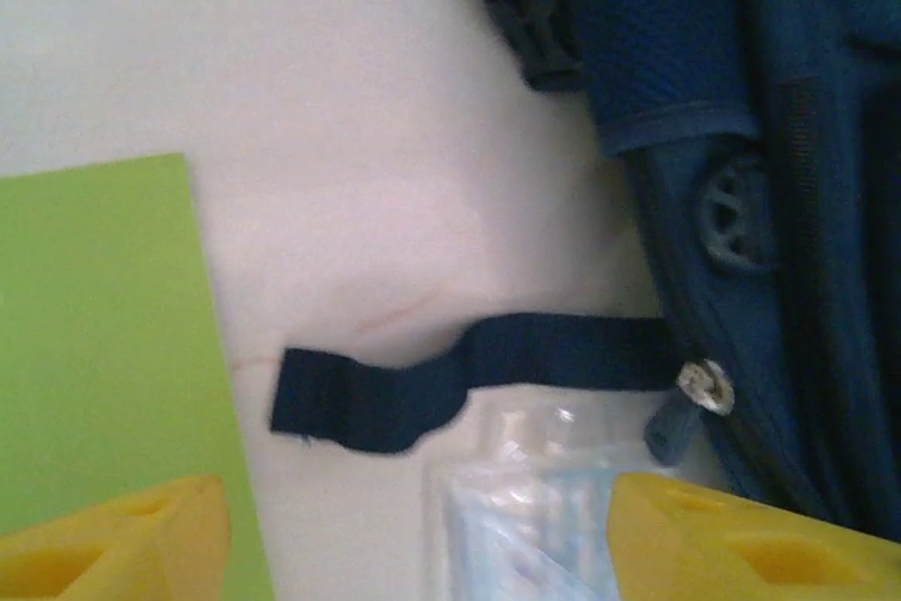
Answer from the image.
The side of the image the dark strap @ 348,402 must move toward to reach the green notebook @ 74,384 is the left.
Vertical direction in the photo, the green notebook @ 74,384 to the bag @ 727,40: up.
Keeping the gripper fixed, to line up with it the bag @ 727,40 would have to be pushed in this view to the left.
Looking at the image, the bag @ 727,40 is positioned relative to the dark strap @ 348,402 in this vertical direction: up.
